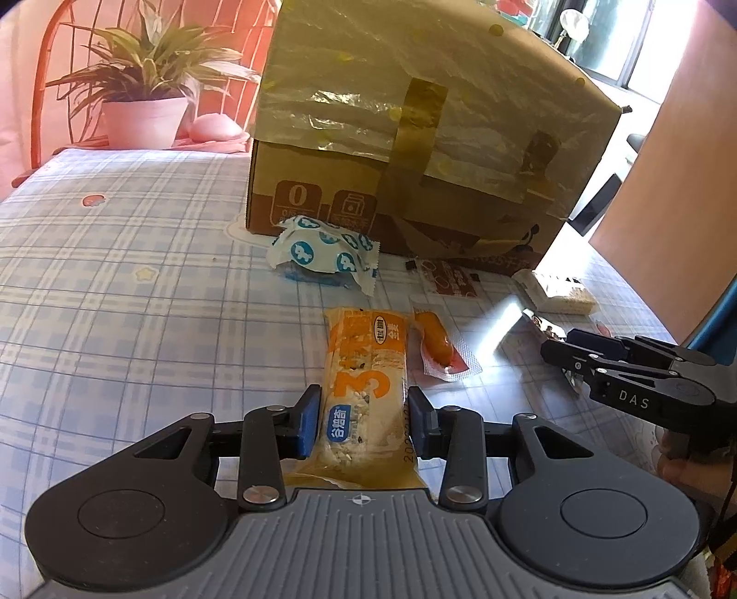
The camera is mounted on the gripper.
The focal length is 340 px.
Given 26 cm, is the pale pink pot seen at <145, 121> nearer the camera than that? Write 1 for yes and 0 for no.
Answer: 0
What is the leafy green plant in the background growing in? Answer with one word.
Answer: Pot
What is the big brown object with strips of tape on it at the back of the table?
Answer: It is a cardboard box.
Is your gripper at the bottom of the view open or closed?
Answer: My gripper is closed around an orange packet.
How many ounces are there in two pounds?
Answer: There are 32 ounces in two pounds.
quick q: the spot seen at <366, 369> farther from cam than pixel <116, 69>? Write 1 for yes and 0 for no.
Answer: 0
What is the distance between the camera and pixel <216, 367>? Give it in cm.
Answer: 17.3 cm
